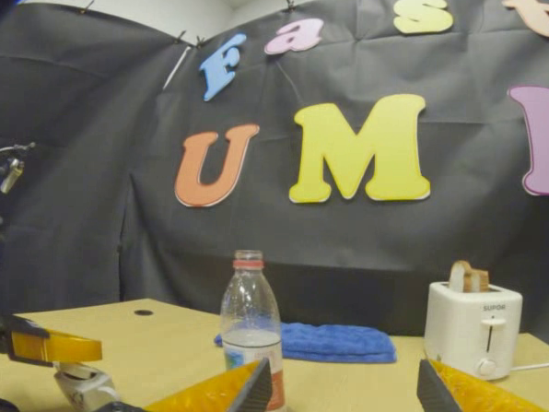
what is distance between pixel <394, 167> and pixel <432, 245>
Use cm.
around 22.5 centimetres
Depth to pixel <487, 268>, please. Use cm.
around 49.0 centimetres
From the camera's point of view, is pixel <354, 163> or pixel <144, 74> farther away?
pixel <144, 74>
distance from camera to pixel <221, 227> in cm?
around 91.1 centimetres
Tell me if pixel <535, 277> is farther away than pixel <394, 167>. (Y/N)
N
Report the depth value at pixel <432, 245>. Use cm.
around 56.2 centimetres
